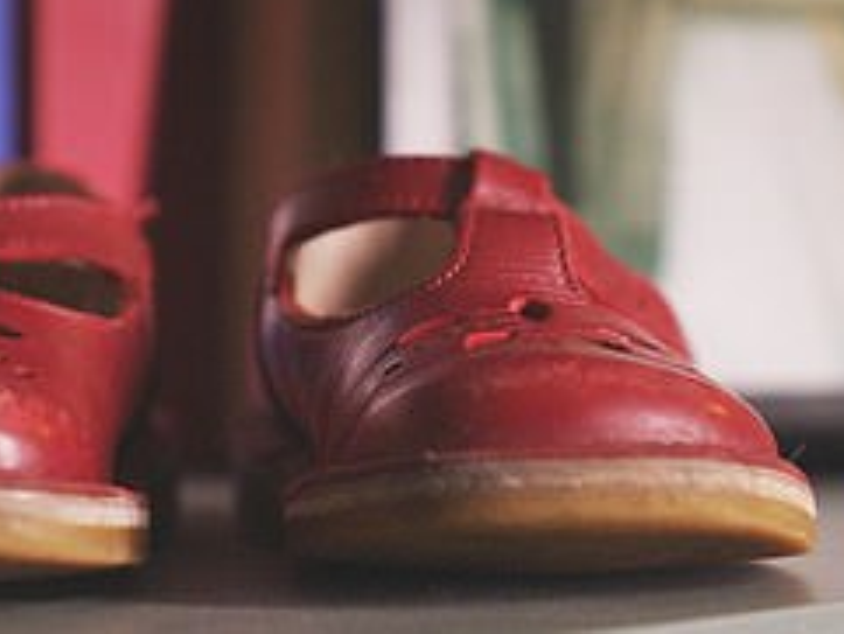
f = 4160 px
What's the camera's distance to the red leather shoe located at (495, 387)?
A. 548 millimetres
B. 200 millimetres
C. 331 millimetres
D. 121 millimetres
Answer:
A.
